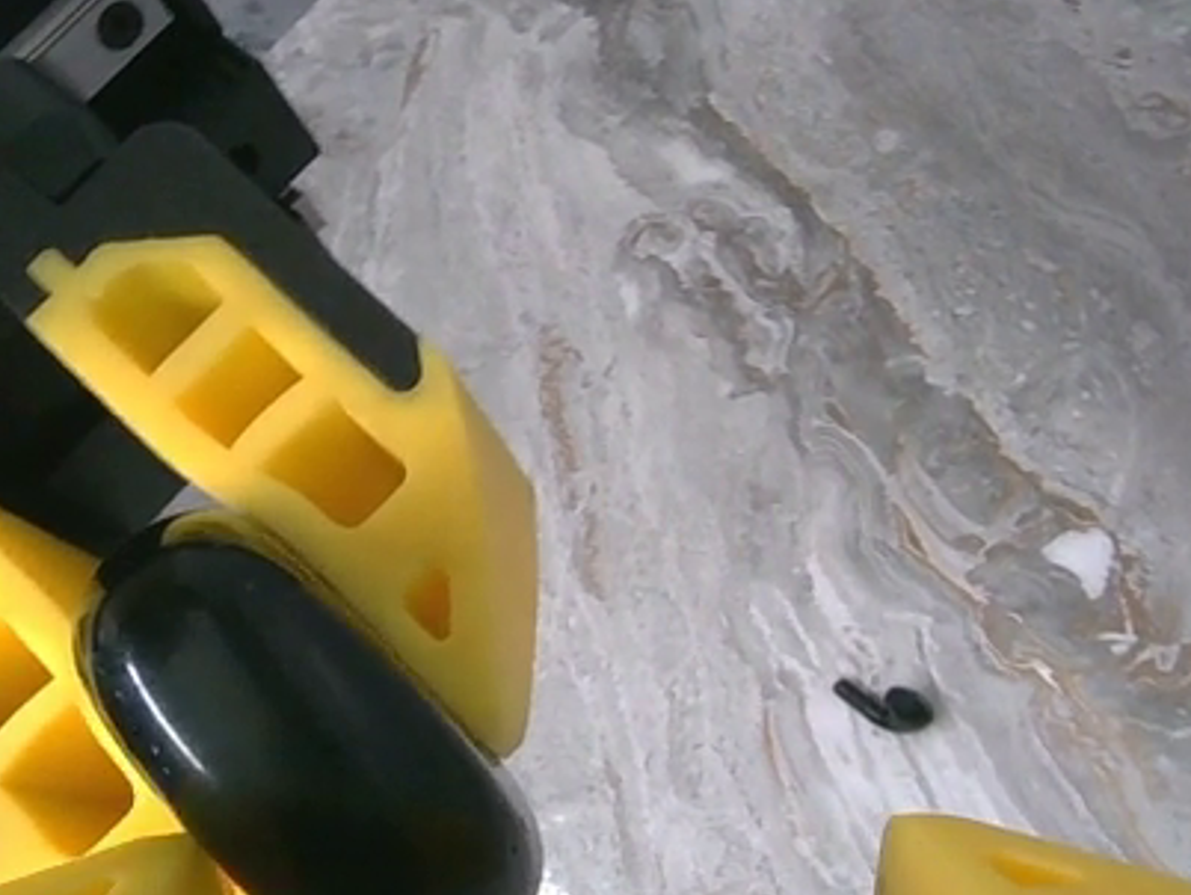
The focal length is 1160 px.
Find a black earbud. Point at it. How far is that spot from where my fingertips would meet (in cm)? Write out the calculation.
Where the fingertips would meet: at (553, 878), depth ~ 9.3 cm
Black earbud: at (902, 712), depth ~ 35.0 cm
Forward = object depth - fingertip depth = 35.0 - 9.3 = 25.7 cm
Right of the fingertips ~ 10.9 cm
Down from the fingertips ~ 4.7 cm
Distance = sqrt(forward**2 + right**2 + down**2) = sqrt(25.7**2 + 10.9**2 + 4.7**2) = 28.3 cm
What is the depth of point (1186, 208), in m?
0.376
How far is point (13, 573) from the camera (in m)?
0.109
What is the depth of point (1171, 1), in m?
0.407
